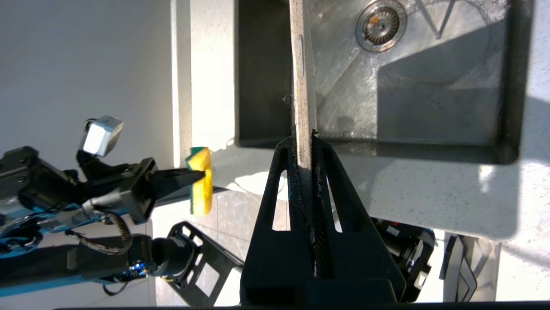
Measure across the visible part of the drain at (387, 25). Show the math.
Actual size ≈ 11.1 cm
Opposite edges: (356, 25), (405, 25)
Apparent size = 405 - 356 = 49 px
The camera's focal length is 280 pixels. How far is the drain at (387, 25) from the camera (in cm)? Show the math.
Depth = focal length × actual size / apparent size = 280 × 11.1 / 49 = 63.4 cm
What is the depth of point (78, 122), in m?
0.563
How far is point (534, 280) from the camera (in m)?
0.339
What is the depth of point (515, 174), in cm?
34.3
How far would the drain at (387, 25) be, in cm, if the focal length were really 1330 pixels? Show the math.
Depth = focal length × actual size / apparent size = 1330 × 11.1 / 49 = 301.3 cm
